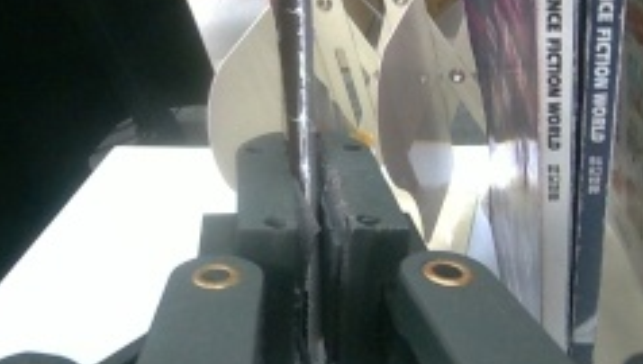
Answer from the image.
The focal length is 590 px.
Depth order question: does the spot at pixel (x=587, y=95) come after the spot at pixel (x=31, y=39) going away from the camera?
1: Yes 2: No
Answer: 2
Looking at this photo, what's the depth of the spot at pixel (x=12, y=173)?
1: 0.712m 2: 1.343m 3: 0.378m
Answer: 2
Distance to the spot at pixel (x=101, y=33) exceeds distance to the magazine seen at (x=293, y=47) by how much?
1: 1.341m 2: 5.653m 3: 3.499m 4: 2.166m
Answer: 1
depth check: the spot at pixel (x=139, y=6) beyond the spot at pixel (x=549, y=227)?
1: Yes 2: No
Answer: 1
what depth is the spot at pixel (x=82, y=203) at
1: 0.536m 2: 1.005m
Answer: 1
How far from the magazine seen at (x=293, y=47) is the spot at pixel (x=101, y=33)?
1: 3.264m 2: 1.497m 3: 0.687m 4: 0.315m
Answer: 2
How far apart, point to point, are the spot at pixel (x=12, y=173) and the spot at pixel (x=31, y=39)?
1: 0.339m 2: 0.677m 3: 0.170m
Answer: 1
